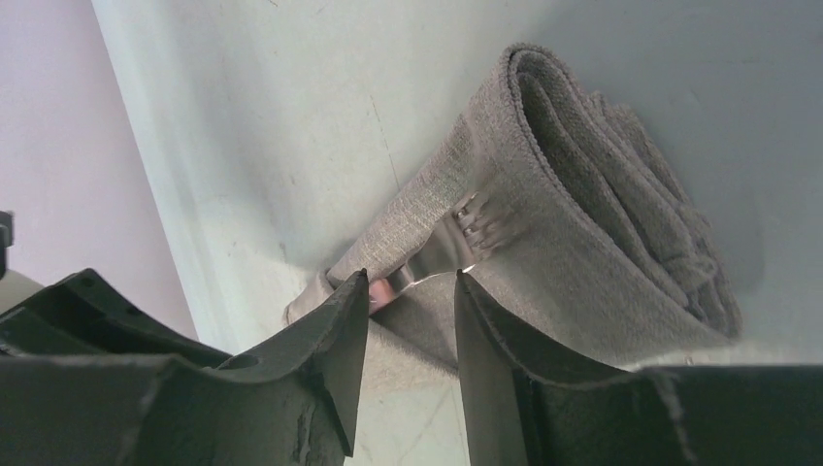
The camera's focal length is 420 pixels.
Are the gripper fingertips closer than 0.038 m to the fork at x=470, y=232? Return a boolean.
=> True
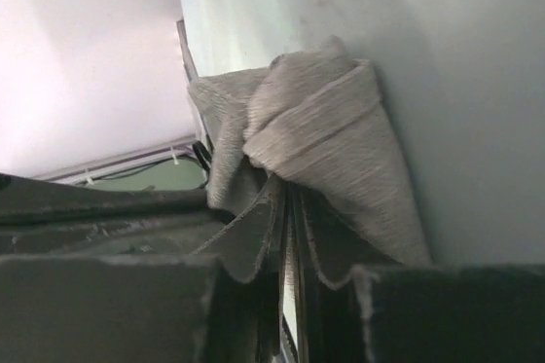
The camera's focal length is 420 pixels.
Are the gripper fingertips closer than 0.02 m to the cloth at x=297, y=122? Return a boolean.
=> False
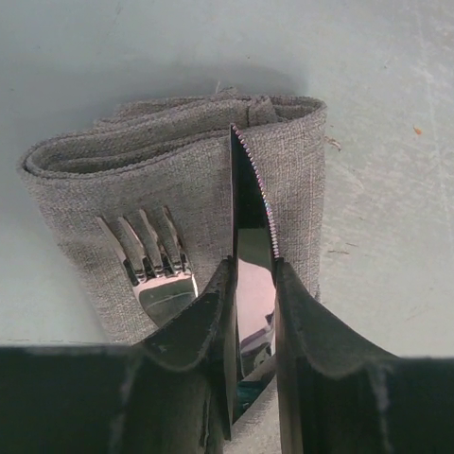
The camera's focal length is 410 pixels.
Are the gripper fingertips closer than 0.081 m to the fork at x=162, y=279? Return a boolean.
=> True
